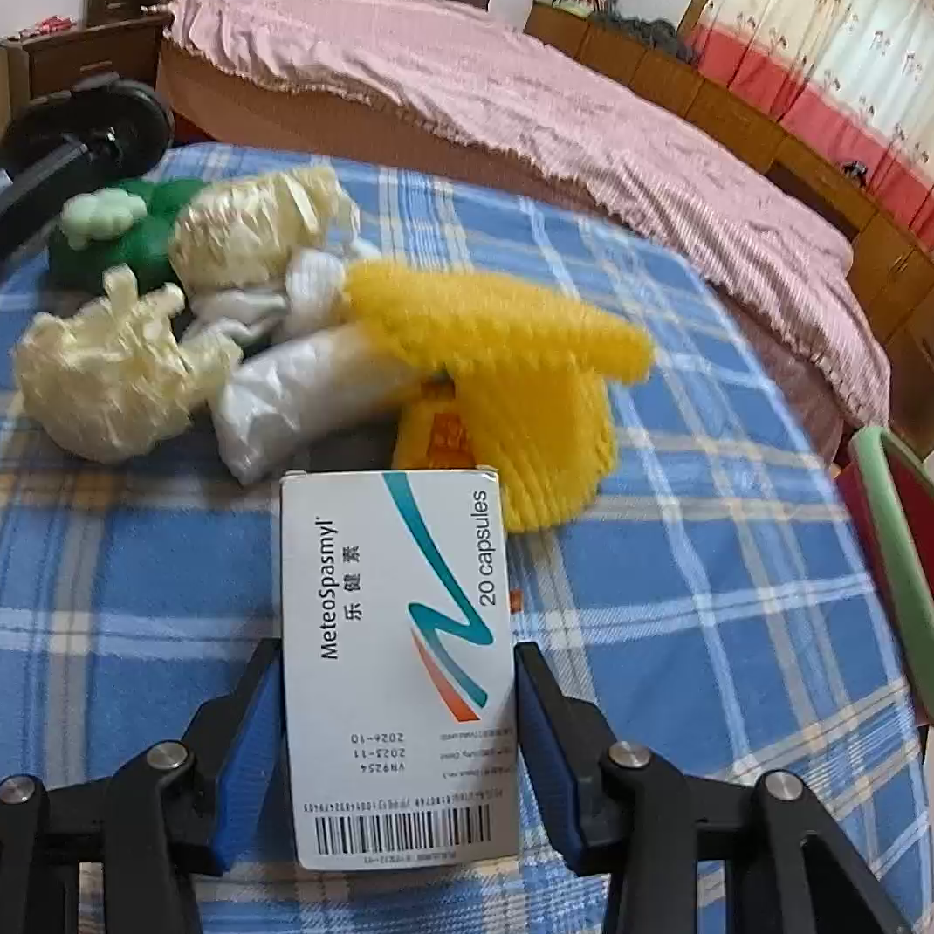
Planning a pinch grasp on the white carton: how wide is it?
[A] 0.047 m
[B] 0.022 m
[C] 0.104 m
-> [A] 0.047 m
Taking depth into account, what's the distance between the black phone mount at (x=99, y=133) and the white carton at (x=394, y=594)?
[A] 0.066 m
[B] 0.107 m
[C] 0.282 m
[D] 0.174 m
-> [C] 0.282 m
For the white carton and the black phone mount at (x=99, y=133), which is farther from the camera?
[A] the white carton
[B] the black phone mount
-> [B] the black phone mount
